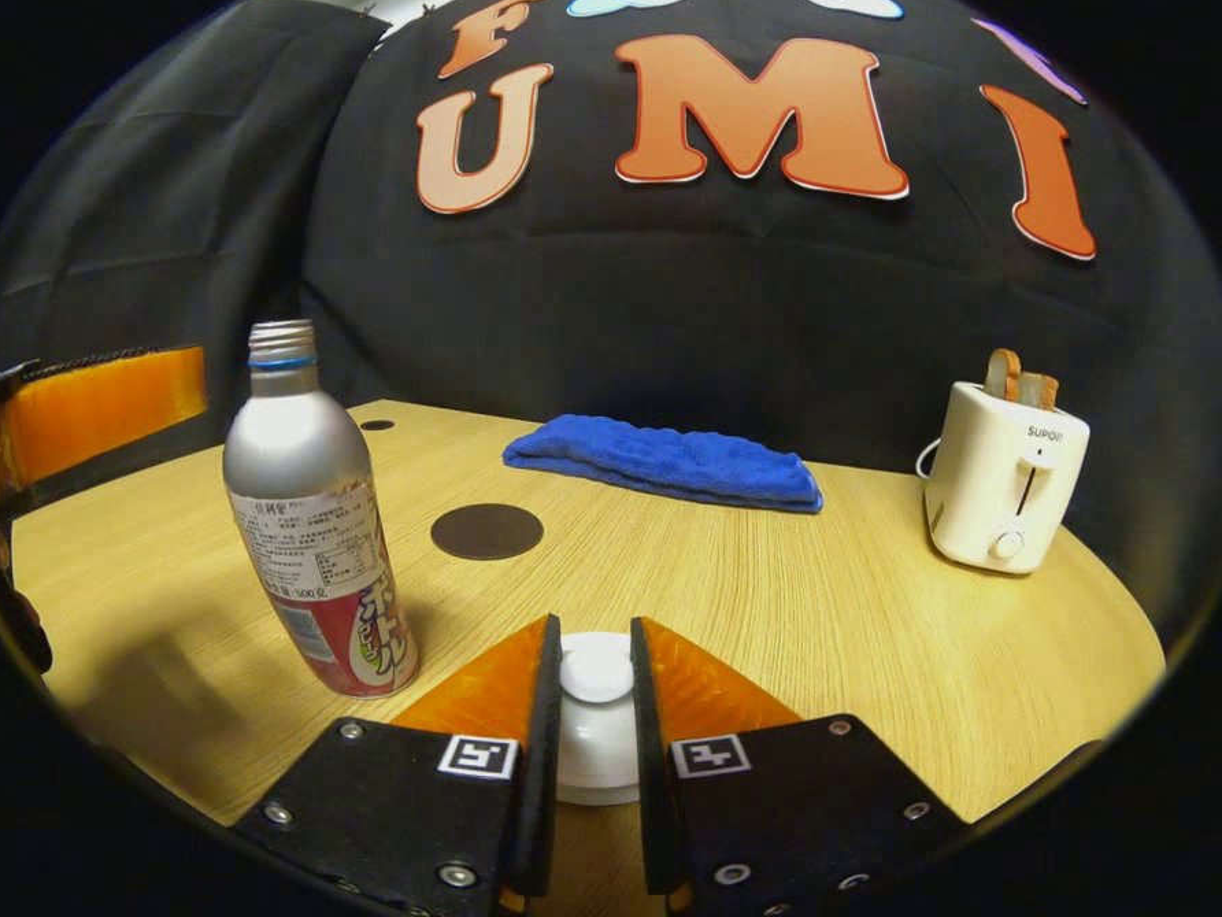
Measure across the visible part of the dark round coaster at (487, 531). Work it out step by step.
Physical span ~ 10.1 cm
Edge pixels: (430, 532), (543, 532)
Apparent span = 543 - 430 = 113 px
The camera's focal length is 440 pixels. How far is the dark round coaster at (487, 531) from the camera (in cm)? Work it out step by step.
Depth = focal length * physical span / apparent span = 440 * 10.1 / 113 = 39.3 cm
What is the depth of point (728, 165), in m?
0.439
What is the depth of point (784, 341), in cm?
50.2
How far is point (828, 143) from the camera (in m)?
0.358
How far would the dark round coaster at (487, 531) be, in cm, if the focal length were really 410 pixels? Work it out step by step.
Depth = focal length * physical span / apparent span = 410 * 10.1 / 113 = 36.6 cm
